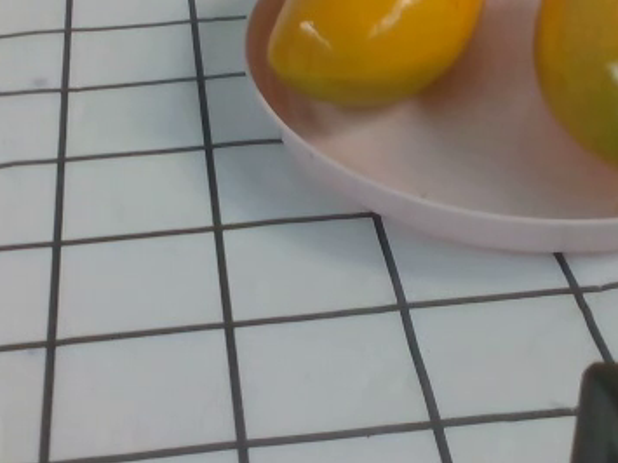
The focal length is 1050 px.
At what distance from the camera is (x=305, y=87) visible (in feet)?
1.065

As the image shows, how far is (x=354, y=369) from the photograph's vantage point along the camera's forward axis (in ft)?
0.902

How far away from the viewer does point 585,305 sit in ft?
0.953

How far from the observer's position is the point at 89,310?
0.291 m

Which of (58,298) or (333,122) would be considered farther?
(333,122)

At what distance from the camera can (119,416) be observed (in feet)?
0.868

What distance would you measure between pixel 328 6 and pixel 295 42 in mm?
15

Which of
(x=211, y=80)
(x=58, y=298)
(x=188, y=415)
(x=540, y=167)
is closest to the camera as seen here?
(x=188, y=415)

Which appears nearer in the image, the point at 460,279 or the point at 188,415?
the point at 188,415

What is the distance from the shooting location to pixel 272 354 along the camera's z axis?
0.279m

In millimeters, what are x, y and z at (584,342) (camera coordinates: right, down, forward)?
(72, 29, 281)

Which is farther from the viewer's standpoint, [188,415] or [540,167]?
[540,167]

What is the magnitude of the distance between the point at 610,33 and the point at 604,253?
0.202 ft

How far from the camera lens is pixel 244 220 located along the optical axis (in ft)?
1.041

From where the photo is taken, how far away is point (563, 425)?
0.858ft

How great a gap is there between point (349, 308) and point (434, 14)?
3.79 inches

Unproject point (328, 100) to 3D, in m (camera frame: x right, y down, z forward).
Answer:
(0.006, -0.041, 0.329)

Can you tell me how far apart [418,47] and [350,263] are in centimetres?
7.1

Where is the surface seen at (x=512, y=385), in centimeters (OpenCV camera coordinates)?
(5.1, 3.9, 27.1)

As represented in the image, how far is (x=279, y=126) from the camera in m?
0.317

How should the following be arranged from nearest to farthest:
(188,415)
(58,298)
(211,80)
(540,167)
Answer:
(188,415), (58,298), (540,167), (211,80)

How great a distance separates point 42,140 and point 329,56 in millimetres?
103

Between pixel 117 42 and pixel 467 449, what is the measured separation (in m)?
0.212
